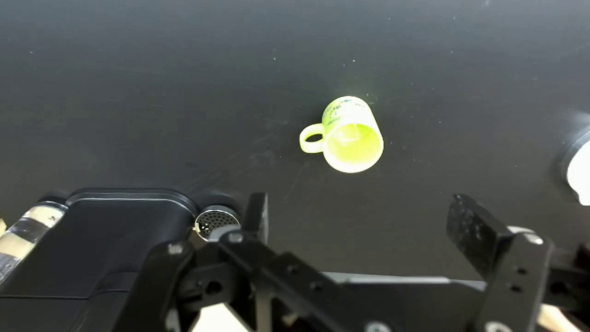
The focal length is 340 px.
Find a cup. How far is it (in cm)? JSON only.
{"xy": [349, 144], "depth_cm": 56.2}
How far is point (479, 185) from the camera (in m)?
0.639
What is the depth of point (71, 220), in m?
0.631
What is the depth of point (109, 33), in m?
0.505
